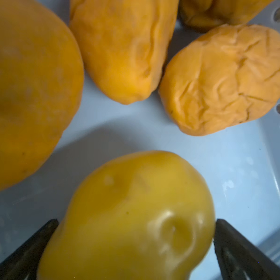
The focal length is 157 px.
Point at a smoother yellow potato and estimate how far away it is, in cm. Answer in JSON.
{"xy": [133, 206], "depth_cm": 6.1}
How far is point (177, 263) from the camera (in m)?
0.063
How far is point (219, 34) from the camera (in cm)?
7.8
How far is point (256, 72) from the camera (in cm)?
7.8
